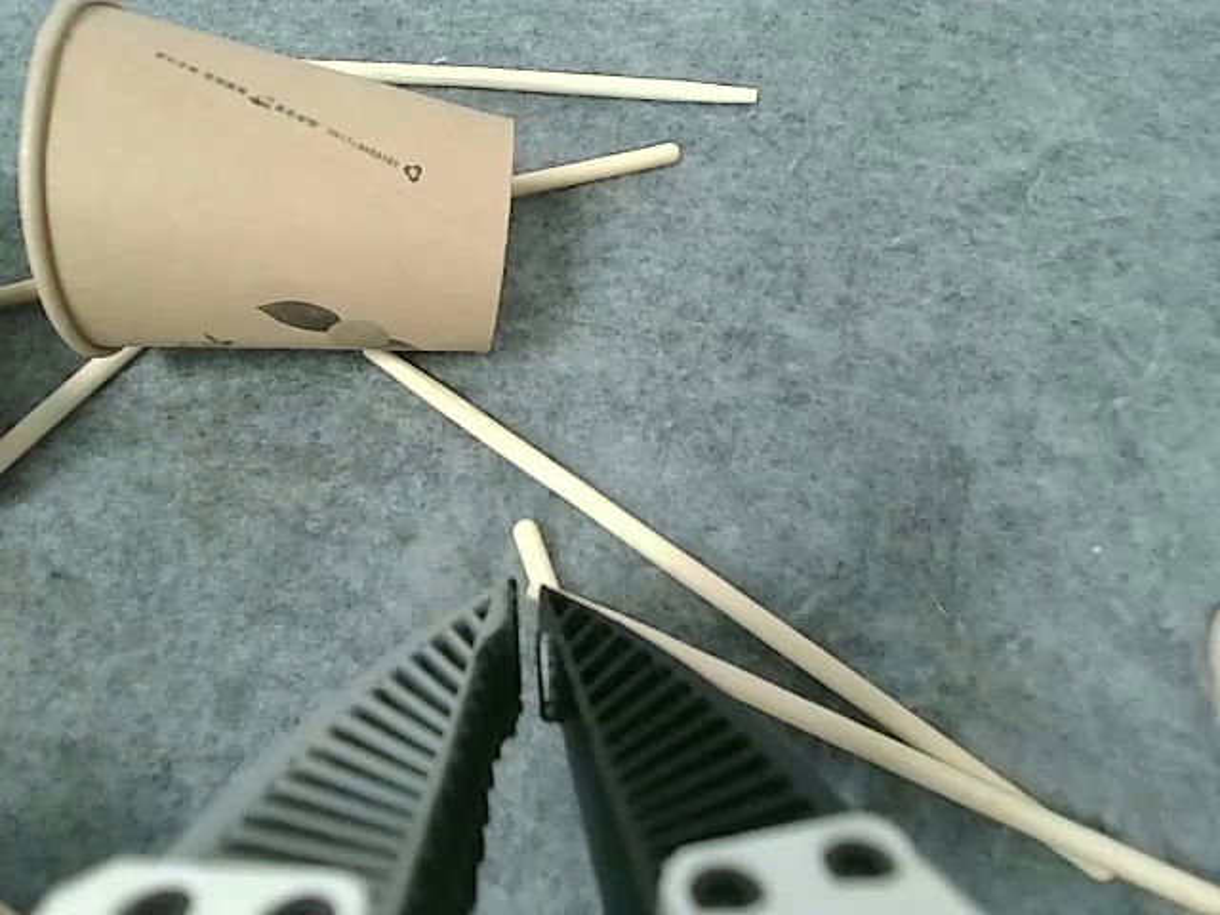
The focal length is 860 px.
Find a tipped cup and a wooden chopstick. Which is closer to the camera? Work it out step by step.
Tipped cup: pixel (267, 203), depth ~ 14.3 cm
Wooden chopstick: pixel (534, 557), depth ~ 16.5 cm
Comparison: 14.3 < 16.5
Closer to the camera: tipped cup
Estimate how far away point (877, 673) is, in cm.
16.5
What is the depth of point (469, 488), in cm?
17.1
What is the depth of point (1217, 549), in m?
0.176
